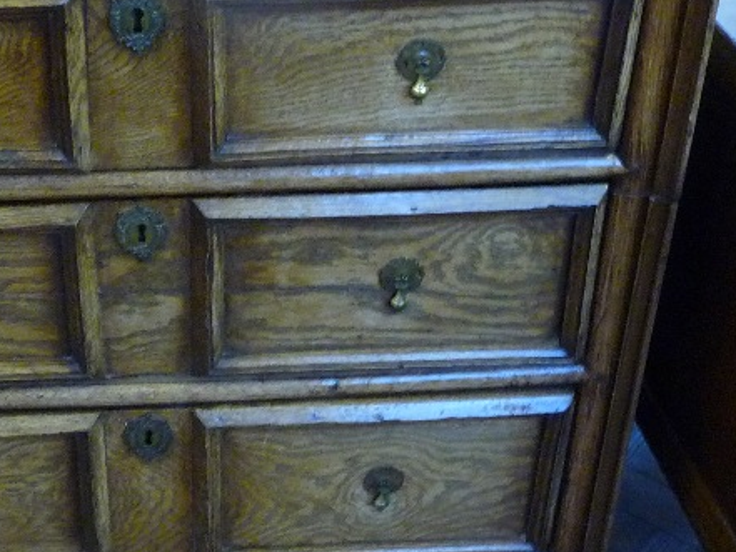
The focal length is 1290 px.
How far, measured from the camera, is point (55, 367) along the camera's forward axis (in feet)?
3.71

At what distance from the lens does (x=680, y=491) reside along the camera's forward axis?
149 cm

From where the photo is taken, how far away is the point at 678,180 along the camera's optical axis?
1.10 metres

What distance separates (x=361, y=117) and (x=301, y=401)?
291 millimetres

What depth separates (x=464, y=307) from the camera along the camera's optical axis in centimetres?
116

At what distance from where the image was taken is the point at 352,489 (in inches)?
50.1

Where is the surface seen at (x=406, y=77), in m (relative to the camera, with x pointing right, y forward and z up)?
(0.03, 1.02, 0.16)

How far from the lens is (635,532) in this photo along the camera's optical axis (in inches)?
64.1

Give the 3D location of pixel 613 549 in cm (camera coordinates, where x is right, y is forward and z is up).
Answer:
(28, 160, -31)

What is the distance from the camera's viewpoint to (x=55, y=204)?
103 cm

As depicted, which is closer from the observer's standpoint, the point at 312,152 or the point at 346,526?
the point at 312,152

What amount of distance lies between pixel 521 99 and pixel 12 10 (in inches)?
15.9

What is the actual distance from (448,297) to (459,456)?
184 mm

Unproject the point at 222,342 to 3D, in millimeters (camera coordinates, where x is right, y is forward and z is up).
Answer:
(-128, 1146, -59)

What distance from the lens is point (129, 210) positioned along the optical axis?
1.04 m

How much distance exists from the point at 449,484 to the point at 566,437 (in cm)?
12

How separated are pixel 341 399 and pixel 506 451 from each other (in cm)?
18

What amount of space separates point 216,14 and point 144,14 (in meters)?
0.05

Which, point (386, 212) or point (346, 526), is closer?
point (386, 212)

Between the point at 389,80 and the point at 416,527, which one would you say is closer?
the point at 389,80

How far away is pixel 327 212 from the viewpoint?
1.07 metres
